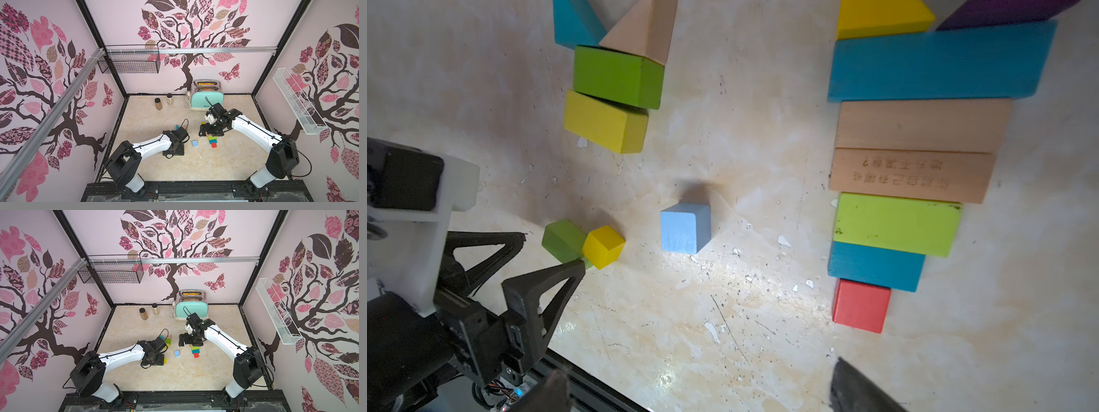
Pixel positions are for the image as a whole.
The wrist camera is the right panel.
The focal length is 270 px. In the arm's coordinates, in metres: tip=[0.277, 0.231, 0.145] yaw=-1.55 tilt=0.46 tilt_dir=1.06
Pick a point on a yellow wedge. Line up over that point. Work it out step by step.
Yellow wedge: pixel (880, 13)
Where the gripper would land: (770, 259)
Error right in the image ≈ 0.051 m
Error up in the image ≈ 0.137 m
Image right, in the arm's axes = (cos(yaw), sin(yaw)) = (cos(-1.55), sin(-1.55)) = (0.021, -1.000)
Image up, in the arm's axes = (-sin(yaw), cos(yaw)) = (1.000, 0.021)
Move = error right × image right + error up × image up = 0.051 × (0.021, -1.000) + 0.137 × (1.000, 0.021) = (0.138, -0.048) m
Goal = tip + move = (0.277, 0.231) + (0.138, -0.048) = (0.415, 0.183) m
Length of the move = √(0.138² + (-0.048)²) = 0.146 m
Lined up before moving (within 0.02 m)? 0.146 ≥ 0.02, so no
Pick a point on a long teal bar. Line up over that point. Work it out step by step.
Long teal bar: pixel (939, 63)
Where the gripper would land: (770, 259)
Error right in the image ≈ 0.081 m
Error up in the image ≈ 0.117 m
Image right, in the arm's axes = (cos(yaw), sin(yaw)) = (cos(-1.55), sin(-1.55)) = (0.021, -1.000)
Image up, in the arm's axes = (-sin(yaw), cos(yaw)) = (1.000, 0.021)
Move = error right × image right + error up × image up = 0.081 × (0.021, -1.000) + 0.117 × (1.000, 0.021) = (0.119, -0.079) m
Goal = tip + move = (0.277, 0.231) + (0.119, -0.079) = (0.396, 0.152) m
Length of the move = √(0.119² + (-0.079)²) = 0.143 m
Lined up before moving (within 0.02 m)? 0.143 ≥ 0.02, so no
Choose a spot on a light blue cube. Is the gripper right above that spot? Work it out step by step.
Light blue cube: pixel (684, 227)
Where the gripper would land: (770, 259)
Error right in the image ≈ -0.059 m
Error up in the image ≈ 0.025 m
Image right, in the arm's axes = (cos(yaw), sin(yaw)) = (cos(-1.55), sin(-1.55)) = (0.021, -1.000)
Image up, in the arm's axes = (-sin(yaw), cos(yaw)) = (1.000, 0.021)
Move = error right × image right + error up × image up = -0.059 × (0.021, -1.000) + 0.025 × (1.000, 0.021) = (0.024, 0.060) m
Goal = tip + move = (0.277, 0.231) + (0.024, 0.060) = (0.301, 0.291) m
Length of the move = √(0.024² + 0.060²) = 0.065 m
Lined up (within 0.02 m)? 0.065 ≥ 0.02, so no
